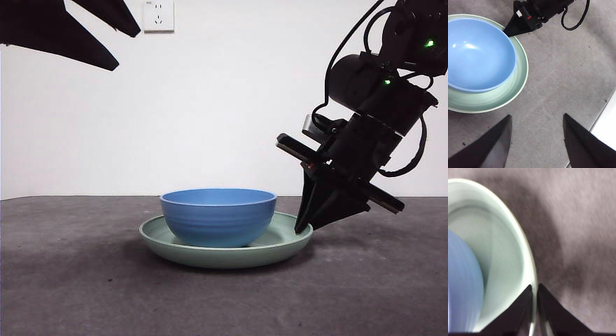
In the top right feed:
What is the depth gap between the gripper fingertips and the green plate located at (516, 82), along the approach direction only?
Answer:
18.4 cm
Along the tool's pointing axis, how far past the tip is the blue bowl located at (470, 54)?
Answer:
20.2 cm
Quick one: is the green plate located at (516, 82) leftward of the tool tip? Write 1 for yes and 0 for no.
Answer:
1
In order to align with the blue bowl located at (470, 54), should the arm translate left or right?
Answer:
left
